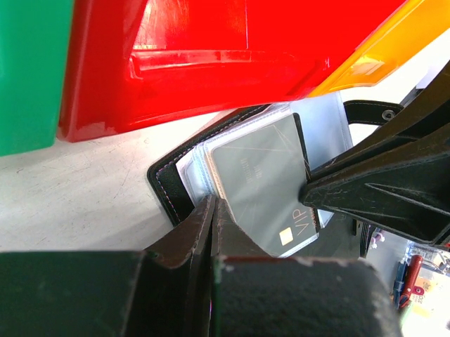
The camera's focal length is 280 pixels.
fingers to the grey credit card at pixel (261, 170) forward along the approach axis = 0.7 inches
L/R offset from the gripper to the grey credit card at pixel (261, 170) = Right 1.0 inches
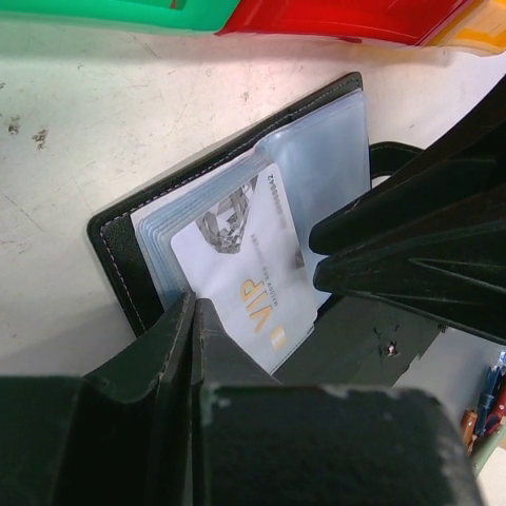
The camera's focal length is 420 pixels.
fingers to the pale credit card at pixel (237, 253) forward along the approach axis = 0.8 inches
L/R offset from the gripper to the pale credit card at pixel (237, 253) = Right 0.6 inches
